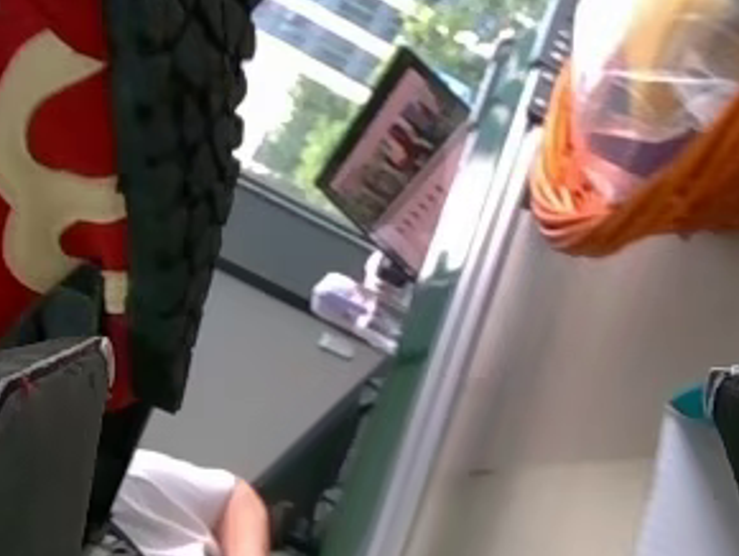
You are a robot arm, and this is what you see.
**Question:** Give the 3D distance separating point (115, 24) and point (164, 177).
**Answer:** Just about 3.3 cm.

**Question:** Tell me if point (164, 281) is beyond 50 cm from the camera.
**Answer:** No

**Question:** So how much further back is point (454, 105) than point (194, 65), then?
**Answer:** by 72.3 cm

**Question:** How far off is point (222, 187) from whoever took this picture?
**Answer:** About 23.7 cm from the camera.

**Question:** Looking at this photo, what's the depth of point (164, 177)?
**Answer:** It's about 21.6 cm away.

